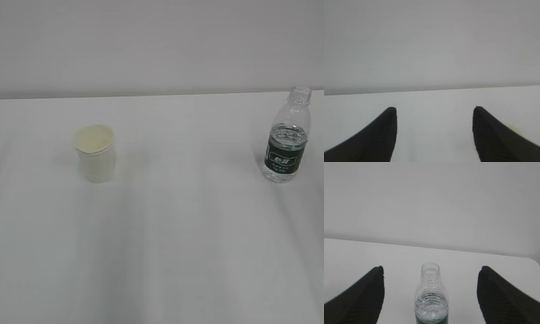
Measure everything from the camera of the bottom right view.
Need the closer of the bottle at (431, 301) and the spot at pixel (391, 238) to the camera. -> The bottle at (431, 301).
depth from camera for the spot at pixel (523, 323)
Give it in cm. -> About 6.7 cm.
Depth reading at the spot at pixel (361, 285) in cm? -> About 9.3 cm.
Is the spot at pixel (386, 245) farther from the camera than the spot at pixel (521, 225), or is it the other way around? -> The spot at pixel (386, 245).
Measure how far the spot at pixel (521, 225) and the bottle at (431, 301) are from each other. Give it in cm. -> About 36.4 cm.
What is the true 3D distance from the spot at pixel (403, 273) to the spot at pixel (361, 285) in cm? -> About 42.8 cm.
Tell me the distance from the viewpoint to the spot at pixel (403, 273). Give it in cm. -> About 51.4 cm.
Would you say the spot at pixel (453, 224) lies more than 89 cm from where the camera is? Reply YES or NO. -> NO.
